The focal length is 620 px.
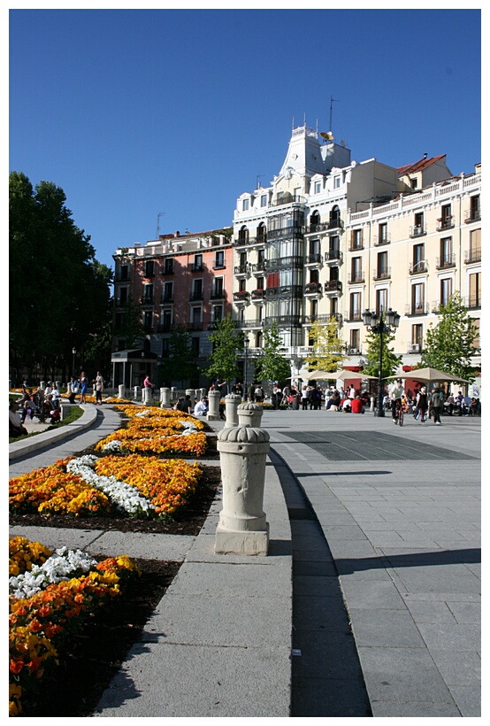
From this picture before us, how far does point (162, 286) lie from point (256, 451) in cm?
6337

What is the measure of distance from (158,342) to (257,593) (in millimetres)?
63133

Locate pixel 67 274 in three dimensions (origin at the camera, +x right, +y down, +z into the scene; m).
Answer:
(-13.60, -6.82, 47.75)

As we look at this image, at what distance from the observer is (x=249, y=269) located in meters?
59.8

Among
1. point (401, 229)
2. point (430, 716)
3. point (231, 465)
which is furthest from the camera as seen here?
point (401, 229)

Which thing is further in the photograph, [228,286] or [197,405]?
[228,286]

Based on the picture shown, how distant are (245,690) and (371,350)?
42.7m

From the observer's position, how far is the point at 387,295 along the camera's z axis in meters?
48.2

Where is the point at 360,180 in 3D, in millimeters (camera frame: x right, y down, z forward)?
(9763, -15448, 52656)

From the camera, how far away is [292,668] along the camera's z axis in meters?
3.54

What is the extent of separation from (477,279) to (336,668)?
4137 cm

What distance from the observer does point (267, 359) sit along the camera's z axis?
171ft

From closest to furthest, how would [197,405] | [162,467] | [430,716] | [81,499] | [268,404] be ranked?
[430,716] < [81,499] < [162,467] < [197,405] < [268,404]

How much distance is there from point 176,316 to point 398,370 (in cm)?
2783

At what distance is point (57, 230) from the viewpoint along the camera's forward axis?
4894 centimetres

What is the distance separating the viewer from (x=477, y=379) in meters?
39.8

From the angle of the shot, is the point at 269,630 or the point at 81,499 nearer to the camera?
the point at 269,630

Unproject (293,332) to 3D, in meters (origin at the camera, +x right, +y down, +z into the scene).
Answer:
(4.29, -2.72, 55.44)

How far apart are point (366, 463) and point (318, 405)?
2682 cm

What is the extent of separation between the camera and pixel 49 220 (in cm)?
4872

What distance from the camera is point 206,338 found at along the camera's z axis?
6312 centimetres

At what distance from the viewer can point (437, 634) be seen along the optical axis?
4031mm

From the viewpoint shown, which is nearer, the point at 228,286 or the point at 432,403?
the point at 432,403
